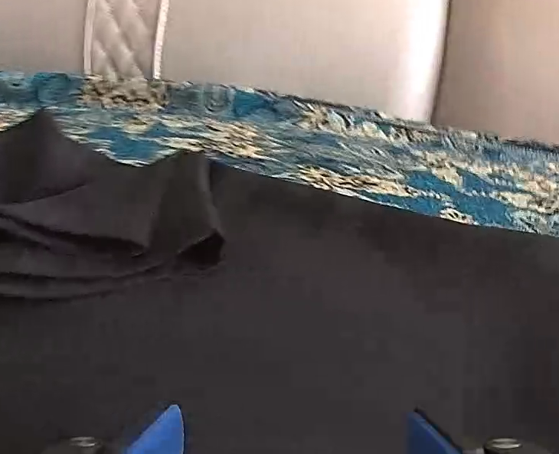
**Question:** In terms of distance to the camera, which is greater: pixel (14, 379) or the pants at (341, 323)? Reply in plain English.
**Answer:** Probably the pants at (341, 323).

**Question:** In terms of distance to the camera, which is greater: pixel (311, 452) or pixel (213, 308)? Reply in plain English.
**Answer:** Probably pixel (213, 308).

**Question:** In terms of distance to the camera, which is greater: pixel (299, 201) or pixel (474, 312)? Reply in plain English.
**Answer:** Probably pixel (299, 201).

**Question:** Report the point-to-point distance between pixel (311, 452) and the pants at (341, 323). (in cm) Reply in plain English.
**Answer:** Close to 6.3 cm.

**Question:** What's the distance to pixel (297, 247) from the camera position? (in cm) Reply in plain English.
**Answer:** 26.9 cm from the camera.

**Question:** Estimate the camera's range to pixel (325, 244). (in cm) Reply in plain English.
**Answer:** I'd estimate 27.2 cm.

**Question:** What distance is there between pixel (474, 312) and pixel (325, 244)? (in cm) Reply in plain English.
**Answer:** It comes to 7.7 cm.

